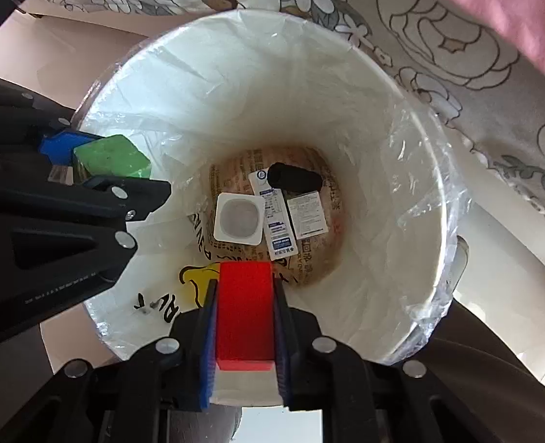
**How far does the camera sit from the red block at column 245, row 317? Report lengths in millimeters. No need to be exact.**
98 mm.

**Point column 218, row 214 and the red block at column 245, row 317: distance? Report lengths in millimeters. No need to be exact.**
295 mm.

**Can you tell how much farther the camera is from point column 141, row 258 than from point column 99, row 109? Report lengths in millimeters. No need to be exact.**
74 mm.

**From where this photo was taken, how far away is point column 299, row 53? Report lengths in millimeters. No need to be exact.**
187 mm.

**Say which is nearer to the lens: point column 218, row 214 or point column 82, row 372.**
Point column 82, row 372.

